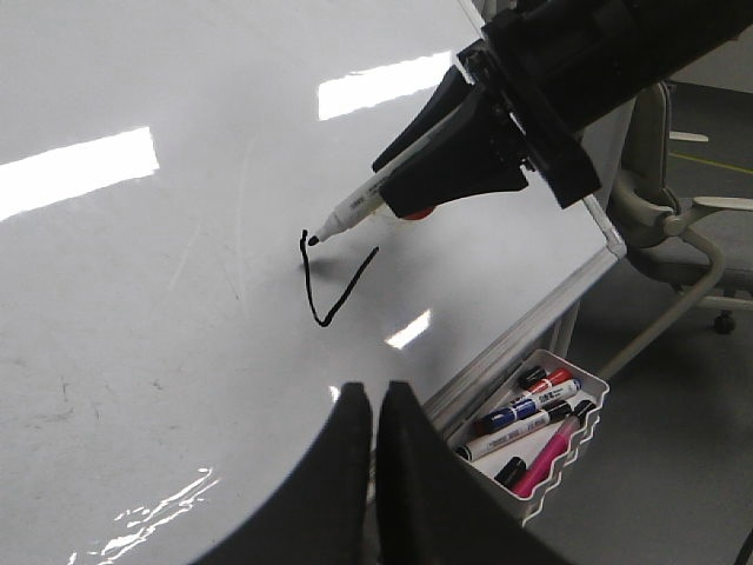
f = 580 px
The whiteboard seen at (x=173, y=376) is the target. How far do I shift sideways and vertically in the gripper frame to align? left by 3.5 inches, down by 2.8 inches
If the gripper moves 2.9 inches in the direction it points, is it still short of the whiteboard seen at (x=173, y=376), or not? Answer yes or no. yes
